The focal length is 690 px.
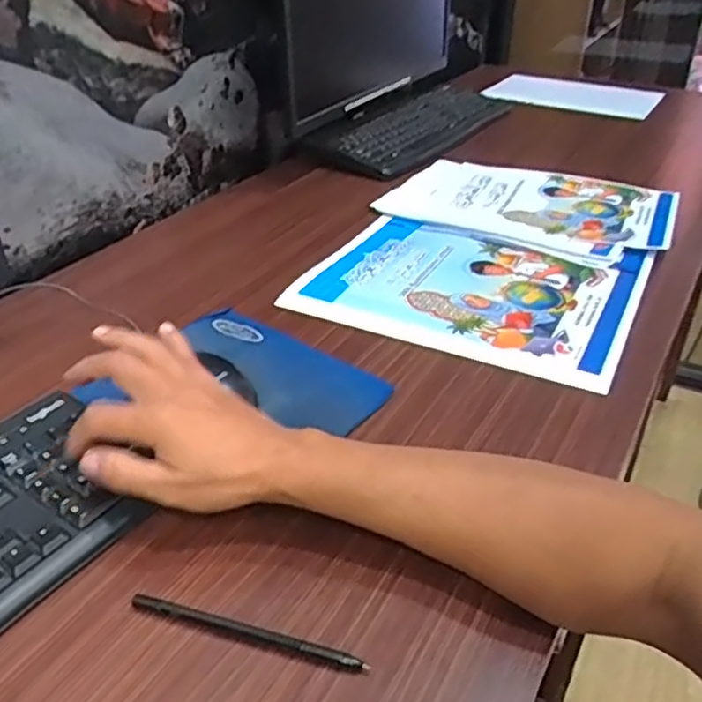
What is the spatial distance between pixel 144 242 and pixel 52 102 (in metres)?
0.202

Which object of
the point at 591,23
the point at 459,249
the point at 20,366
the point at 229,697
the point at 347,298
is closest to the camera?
the point at 229,697

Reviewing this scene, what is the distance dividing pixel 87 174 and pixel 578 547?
674 mm

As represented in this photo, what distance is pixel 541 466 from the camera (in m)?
0.399

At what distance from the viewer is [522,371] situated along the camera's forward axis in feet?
1.975

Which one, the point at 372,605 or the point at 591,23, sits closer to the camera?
the point at 372,605

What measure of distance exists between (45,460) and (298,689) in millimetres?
237

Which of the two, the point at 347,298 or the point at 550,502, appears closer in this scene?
the point at 550,502

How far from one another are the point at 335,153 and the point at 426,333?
1.545 ft

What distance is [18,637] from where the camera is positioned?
0.384 meters

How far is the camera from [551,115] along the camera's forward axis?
1.425 m

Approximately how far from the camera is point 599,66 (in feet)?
7.293

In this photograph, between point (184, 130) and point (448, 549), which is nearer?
point (448, 549)

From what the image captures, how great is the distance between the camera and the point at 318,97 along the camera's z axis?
1.623m

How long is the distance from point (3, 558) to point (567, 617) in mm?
326

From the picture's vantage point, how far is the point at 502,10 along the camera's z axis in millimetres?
1660

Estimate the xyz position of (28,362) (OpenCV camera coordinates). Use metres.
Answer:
(-0.282, 0.010, 0.606)

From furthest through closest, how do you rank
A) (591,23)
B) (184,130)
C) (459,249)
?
(591,23) → (184,130) → (459,249)

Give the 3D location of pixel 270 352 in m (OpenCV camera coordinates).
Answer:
(-0.073, 0.001, 0.625)

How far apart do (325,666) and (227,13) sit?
809mm

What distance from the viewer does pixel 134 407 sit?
424 millimetres

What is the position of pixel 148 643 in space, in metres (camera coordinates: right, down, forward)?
(-0.112, 0.162, 0.383)

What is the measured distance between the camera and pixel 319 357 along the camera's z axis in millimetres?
608
